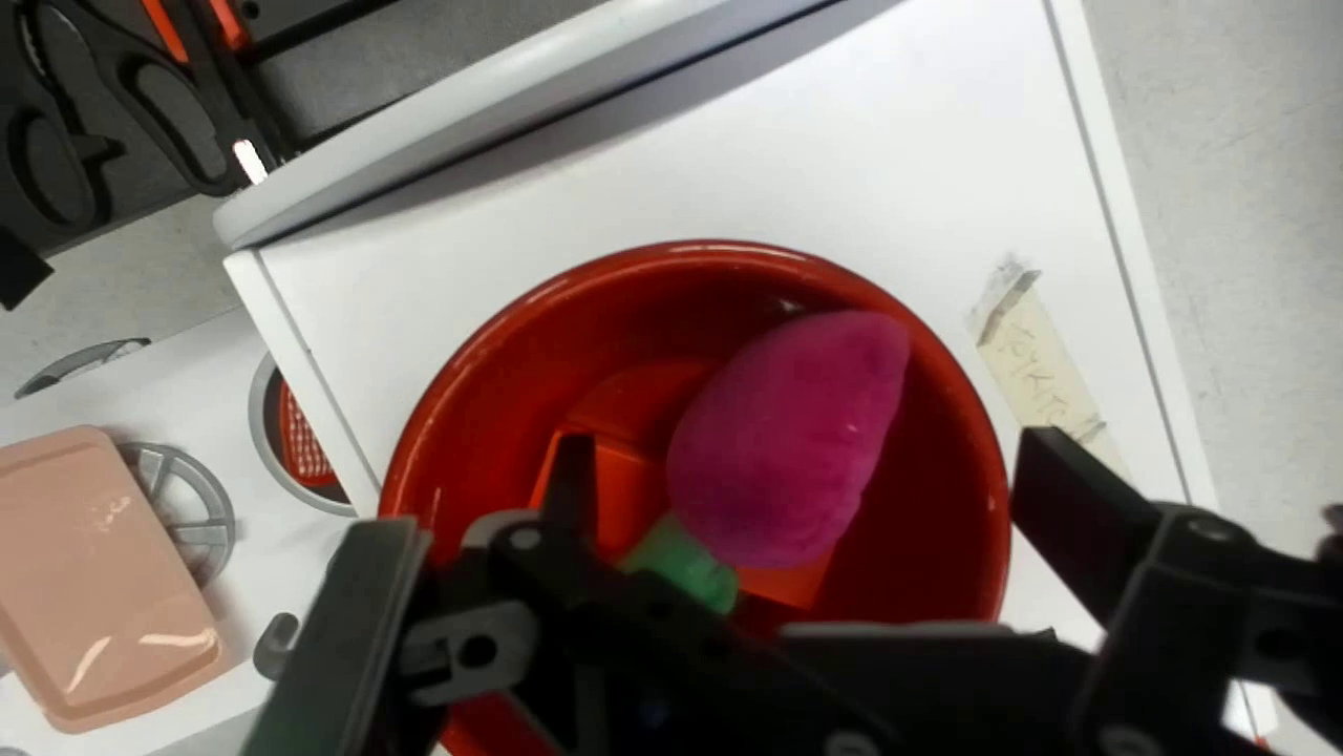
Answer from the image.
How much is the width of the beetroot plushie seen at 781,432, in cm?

Just about 4.7 cm.

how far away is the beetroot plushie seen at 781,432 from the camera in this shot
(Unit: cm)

Close to 17.7 cm.

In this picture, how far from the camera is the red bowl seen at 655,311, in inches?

About 8.0 in from the camera.

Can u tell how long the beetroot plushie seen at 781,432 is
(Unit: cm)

6.7 cm end to end.

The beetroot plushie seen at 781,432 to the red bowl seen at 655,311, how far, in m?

Approximately 0.050 m.

